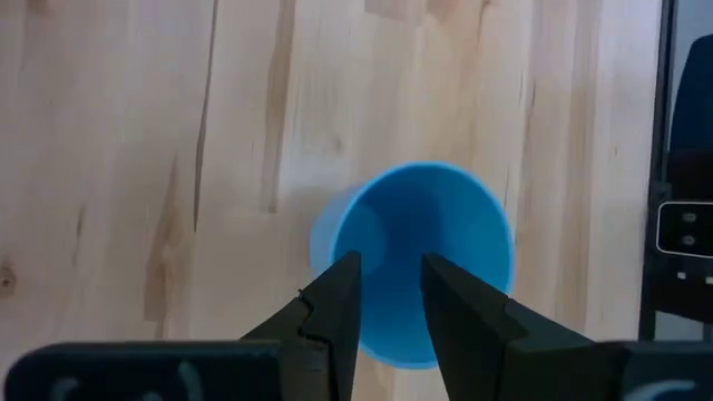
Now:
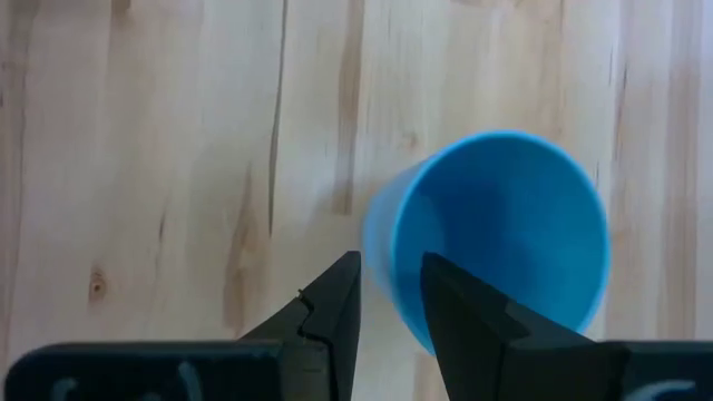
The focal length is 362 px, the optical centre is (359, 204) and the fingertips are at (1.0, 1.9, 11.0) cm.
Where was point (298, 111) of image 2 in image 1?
[225, 111]
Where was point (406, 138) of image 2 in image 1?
[331, 141]
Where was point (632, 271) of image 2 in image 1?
[535, 268]
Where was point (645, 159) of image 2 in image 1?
[549, 168]
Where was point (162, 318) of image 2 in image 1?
[78, 313]
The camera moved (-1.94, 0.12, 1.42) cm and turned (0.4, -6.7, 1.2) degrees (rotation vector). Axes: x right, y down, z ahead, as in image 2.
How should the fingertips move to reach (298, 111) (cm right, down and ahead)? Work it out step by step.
In image 1: (225, 111)
Lens distortion: small
Corrected for the turn = (225, 111) rotated by (-0.4, 6.7, -1.2) degrees = (270, 119)
Parallax in x = 270 - 298 = -28 px
Pixels from centre = 270 - 359 = -89 px
Depth = (focal length * move right - pixels from centre * move ahead) / parallax = (362 * (-1.94) - (-89) * 1.42) / (-28) = (-702.28 - (-126.38)) / (-28) = -575.9 / (-28) = 20.6 cm
Right of the camera = (x - centre x) * depth / focal length = (298 - 359) * 20.6 / 362 = -3.5 cm
Down from the camera = (y - centre y) * depth / focal length = (111 - 204) * 20.6 / 362 = -5.3 cm
From the fingertips = (right, down, depth) - fingertips = (-3.5, -5.3, 20.6) - (1.0, 1.9, 11.0) = (-4.5, -7.2, 9.6) cm
Would closing now pinch that exact spot? no
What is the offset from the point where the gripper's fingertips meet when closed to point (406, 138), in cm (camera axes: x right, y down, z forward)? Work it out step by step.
In image 1: (331, 141)
Lens distortion: small
Corrected for the turn = (331, 141) rotated by (-0.4, 6.7, -1.2) degrees = (372, 144)
Parallax in x = 372 - 406 = -34 px
Pixels from centre = 372 - 359 = 13 px
Depth = (focal length * move right - pixels from centre * move ahead) / parallax = (362 * (-1.94) - 13 * 1.42) / (-34) = (-702.28 - 18.46) / (-34) = -720.74 / (-34) = 21.2 cm
Right of the camera = (x - centre x) * depth / focal length = (406 - 359) * 21.2 / 362 = 2.8 cm
Down from the camera = (y - centre y) * depth / focal length = (138 - 204) * 21.2 / 362 = -3.9 cm
From the fingertips = (right, down, depth) - fingertips = (2.8, -3.9, 21.2) - (1.0, 1.9, 11.0) = (1.8, -5.8, 10.2) cm
Would closing now pinch that exact spot? no
